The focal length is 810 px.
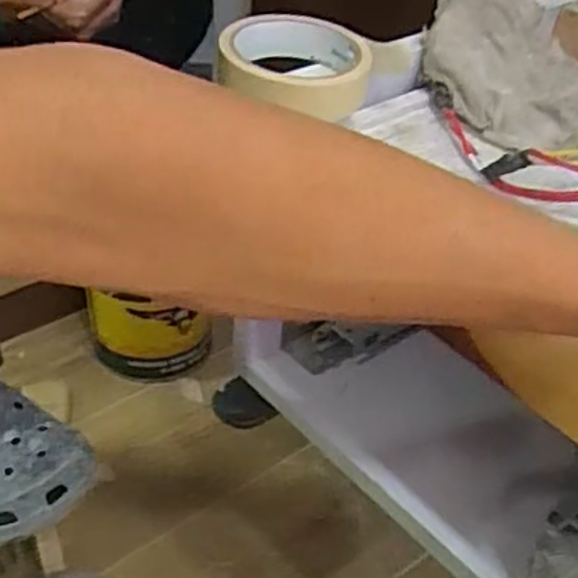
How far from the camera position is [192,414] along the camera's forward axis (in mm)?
1016

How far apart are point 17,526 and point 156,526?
40.8 cm

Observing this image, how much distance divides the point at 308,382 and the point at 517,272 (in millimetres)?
378

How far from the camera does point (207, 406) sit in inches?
40.45

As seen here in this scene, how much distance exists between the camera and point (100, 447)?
974 mm

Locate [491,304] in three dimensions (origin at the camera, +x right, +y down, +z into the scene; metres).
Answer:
(0.074, 0.006, 0.294)

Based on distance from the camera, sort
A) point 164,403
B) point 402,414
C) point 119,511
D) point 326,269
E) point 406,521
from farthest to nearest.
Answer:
point 164,403 → point 119,511 → point 402,414 → point 406,521 → point 326,269

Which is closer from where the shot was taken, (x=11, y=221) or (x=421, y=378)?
(x=11, y=221)

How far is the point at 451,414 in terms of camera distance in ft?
2.069

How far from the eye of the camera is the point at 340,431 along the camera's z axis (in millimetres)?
627

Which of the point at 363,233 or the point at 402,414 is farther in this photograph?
the point at 402,414

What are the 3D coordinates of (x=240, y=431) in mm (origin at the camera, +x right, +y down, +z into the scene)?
(-61, 179, 996)

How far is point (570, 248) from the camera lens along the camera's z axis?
301 mm

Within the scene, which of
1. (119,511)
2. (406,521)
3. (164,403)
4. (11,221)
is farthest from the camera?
(164,403)

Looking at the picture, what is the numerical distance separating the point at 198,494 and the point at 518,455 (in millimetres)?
439

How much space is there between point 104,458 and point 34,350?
206 millimetres

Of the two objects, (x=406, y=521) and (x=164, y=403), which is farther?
(x=164, y=403)

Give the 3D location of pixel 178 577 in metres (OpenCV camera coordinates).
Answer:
(-0.119, 0.310, 0.845)

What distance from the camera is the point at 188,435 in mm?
991

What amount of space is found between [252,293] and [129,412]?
2.583ft

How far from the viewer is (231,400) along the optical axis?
102.3 centimetres

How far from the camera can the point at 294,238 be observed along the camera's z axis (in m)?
0.255
